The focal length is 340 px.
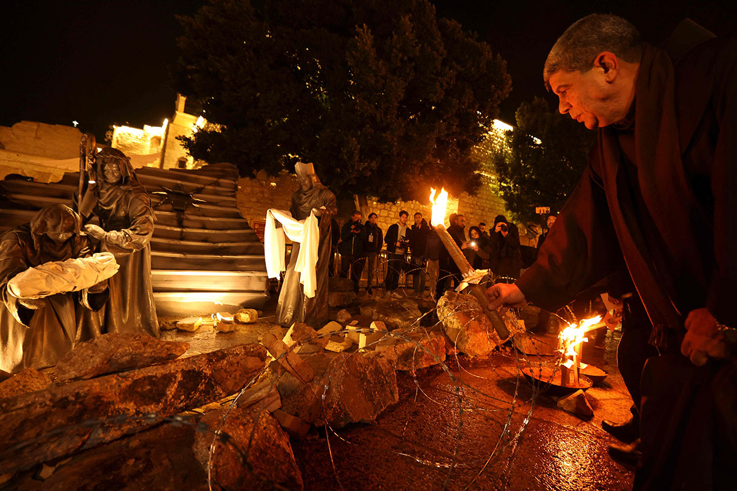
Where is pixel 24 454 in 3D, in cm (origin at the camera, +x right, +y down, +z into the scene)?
(-178, 108, 177)

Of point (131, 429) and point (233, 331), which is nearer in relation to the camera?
point (131, 429)

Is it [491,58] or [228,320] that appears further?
[491,58]

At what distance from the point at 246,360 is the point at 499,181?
26.8 m

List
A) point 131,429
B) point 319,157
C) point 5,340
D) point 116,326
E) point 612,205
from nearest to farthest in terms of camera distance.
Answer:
point 612,205
point 131,429
point 5,340
point 116,326
point 319,157

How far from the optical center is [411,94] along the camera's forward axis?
14266 millimetres

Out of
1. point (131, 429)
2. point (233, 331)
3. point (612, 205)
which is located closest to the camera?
point (612, 205)

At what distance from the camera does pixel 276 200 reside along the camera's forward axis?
17016 mm

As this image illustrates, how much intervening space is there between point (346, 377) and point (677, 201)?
2.46m

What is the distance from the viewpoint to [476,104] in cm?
1495

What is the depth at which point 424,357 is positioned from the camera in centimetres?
420

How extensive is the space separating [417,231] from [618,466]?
7083mm

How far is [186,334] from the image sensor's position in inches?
218

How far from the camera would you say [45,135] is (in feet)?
92.2

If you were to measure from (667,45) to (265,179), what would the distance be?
16.6 metres

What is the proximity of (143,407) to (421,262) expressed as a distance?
290 inches

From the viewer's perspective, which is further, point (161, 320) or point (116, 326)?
point (161, 320)

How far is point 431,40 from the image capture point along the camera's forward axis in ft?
44.8

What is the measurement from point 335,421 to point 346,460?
411 millimetres

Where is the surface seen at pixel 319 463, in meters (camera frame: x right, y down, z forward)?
(-0.33, 1.47, 2.30)

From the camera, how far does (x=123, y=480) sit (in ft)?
5.72

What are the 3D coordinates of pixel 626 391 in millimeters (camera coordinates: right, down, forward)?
(3173, 1796, 4211)

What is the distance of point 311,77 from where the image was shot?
46.7ft
